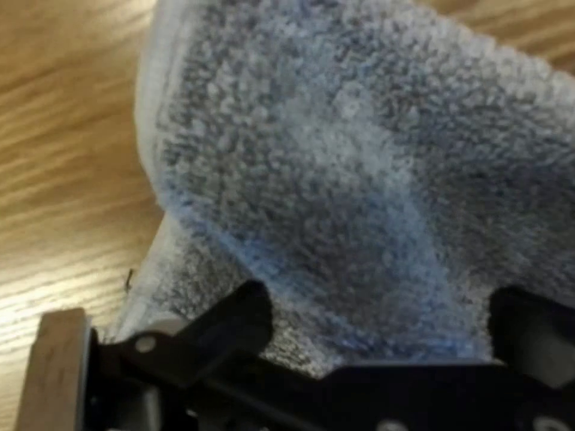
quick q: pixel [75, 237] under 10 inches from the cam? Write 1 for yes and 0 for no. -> 1
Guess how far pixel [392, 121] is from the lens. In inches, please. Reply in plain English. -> It's roughly 4.8 inches from the lens.
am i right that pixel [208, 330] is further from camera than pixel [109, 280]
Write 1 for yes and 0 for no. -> 0
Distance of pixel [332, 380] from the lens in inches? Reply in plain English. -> Looks like 3.2 inches.
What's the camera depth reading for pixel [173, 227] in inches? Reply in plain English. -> That's 5.5 inches.
